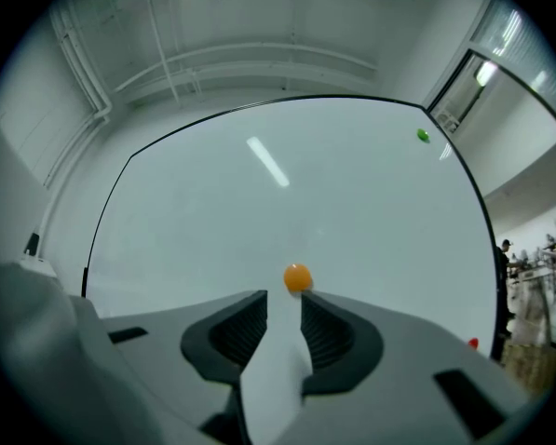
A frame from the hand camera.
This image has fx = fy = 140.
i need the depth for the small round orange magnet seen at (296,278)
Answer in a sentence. The small round orange magnet seen at (296,278) lies at roughly 14.9 centimetres from the camera.
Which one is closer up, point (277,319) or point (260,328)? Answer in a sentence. Weighing point (277,319) against point (260,328) for camera distance, the nearer is point (260,328).
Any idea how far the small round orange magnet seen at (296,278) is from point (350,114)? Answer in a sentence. The distance separating the small round orange magnet seen at (296,278) and point (350,114) is roughly 34.0 centimetres.
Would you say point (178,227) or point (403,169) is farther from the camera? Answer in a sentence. Of point (178,227) and point (403,169), the more distant from the viewpoint is point (178,227).
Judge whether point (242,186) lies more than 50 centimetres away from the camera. no
